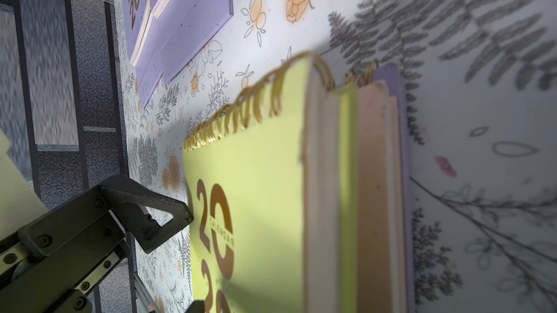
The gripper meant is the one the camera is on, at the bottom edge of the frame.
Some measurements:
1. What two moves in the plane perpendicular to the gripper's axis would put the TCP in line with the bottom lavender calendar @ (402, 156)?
5.5 centimeters right, 6.0 centimeters up
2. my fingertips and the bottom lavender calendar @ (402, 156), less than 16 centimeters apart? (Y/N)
Y
